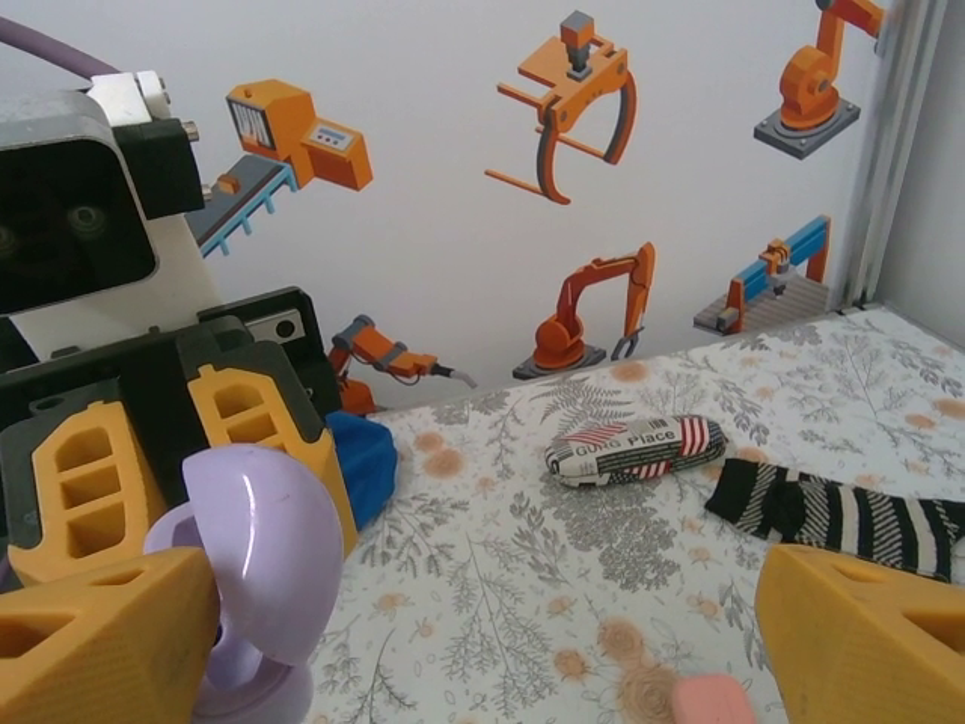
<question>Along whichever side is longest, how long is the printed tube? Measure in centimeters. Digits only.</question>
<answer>16.1</answer>
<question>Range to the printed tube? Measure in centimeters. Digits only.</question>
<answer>52.2</answer>
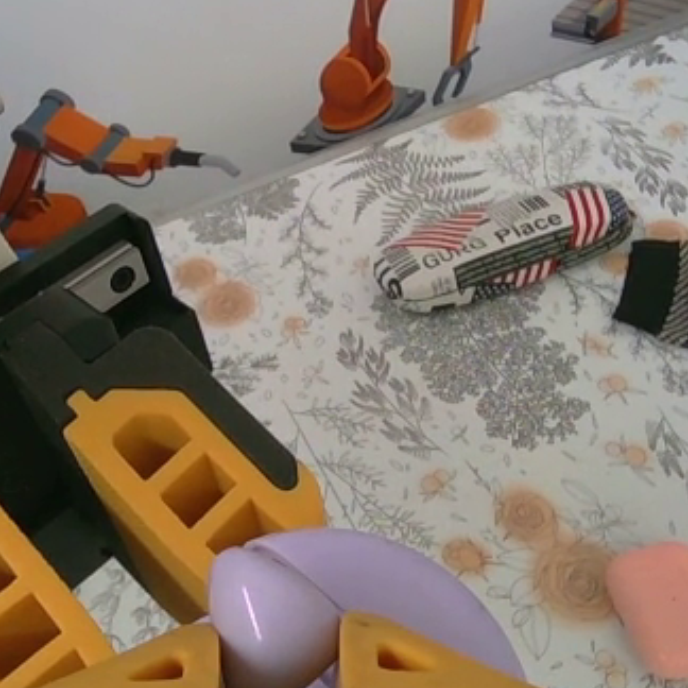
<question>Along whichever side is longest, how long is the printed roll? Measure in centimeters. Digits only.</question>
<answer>16.2</answer>
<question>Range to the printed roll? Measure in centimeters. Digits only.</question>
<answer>50.7</answer>
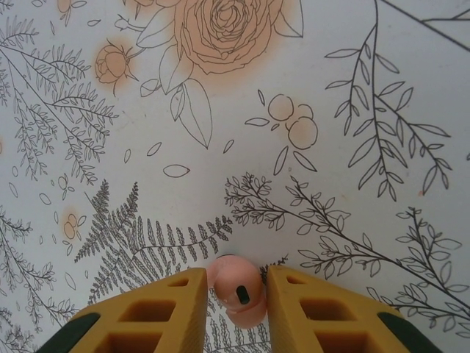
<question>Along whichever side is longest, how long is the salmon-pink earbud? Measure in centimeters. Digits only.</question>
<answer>2.5</answer>
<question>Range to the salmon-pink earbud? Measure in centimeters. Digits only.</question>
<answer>9.0</answer>
